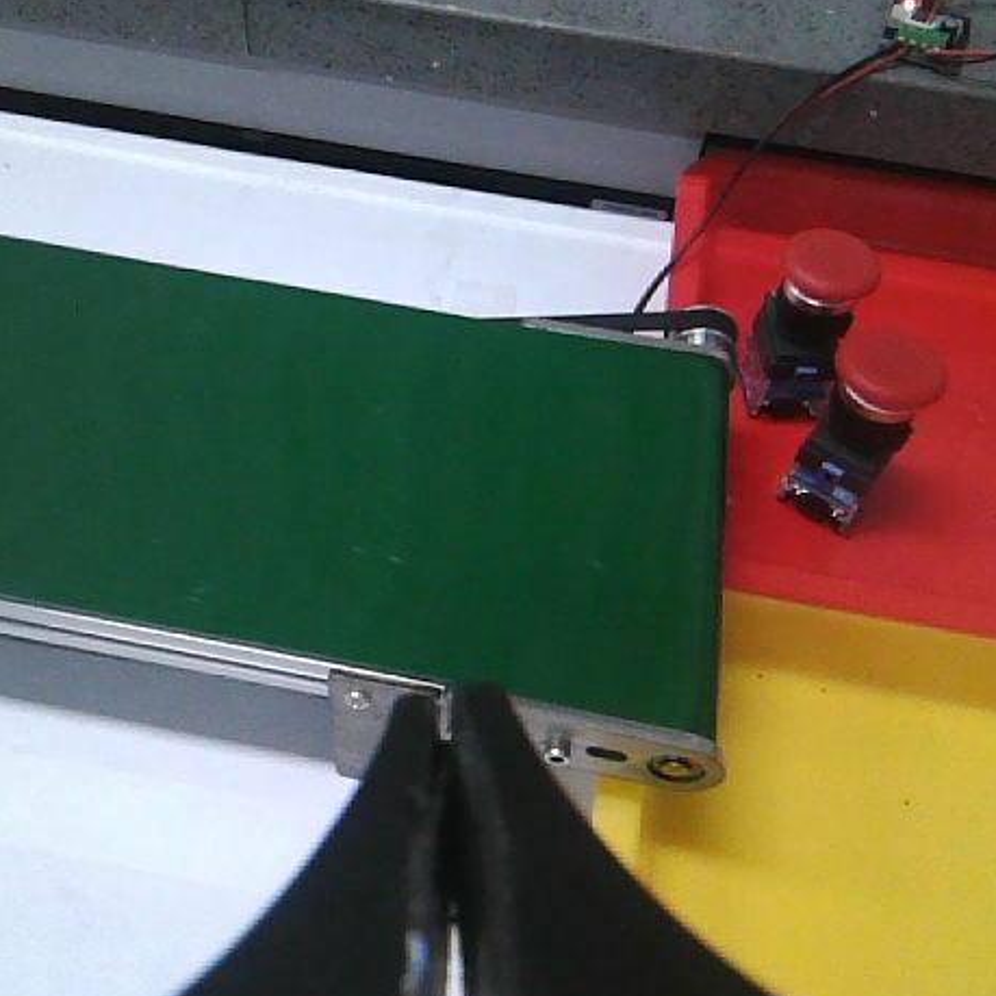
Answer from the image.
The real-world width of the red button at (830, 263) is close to 4 centimeters.
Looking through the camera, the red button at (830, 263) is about 41 centimeters away.
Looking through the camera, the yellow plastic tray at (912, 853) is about 35 centimeters away.
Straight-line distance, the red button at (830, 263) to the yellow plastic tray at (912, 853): 21 centimeters.
